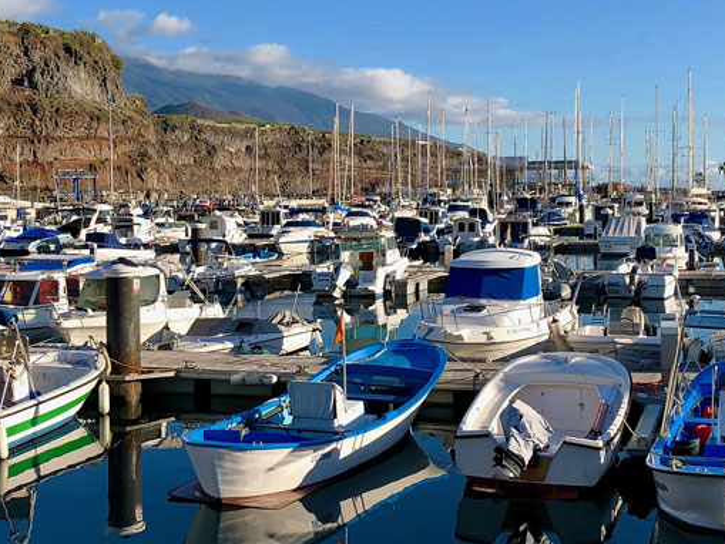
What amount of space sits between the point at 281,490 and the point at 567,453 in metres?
3.75

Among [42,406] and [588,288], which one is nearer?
[42,406]

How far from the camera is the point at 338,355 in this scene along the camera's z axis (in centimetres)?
1939

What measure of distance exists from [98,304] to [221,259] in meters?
14.6

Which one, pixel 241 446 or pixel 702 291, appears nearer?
pixel 241 446

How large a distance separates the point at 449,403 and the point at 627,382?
12.9 feet

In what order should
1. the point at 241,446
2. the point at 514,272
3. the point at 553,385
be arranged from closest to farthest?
the point at 241,446 → the point at 553,385 → the point at 514,272

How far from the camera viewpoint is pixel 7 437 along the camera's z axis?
15.6 meters

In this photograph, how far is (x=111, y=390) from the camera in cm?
1938

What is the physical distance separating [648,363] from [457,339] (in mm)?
4039

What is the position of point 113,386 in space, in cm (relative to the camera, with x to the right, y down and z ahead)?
(-465, 214, 1938)

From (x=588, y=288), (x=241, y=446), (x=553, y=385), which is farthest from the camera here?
(x=588, y=288)

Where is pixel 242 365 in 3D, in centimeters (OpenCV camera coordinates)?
(-234, 182, 2028)

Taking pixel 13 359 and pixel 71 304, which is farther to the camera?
pixel 71 304

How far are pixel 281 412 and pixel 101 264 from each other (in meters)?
17.8

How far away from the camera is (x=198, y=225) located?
49658 mm

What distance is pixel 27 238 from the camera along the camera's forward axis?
1822 inches

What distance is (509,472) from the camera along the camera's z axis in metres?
13.4

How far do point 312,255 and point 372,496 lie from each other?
94.8ft

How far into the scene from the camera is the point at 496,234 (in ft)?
157

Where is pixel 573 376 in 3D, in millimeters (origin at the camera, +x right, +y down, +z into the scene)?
(3212, 1597, 15849)

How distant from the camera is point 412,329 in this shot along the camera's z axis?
31.0 meters

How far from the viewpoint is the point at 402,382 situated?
56.9 ft
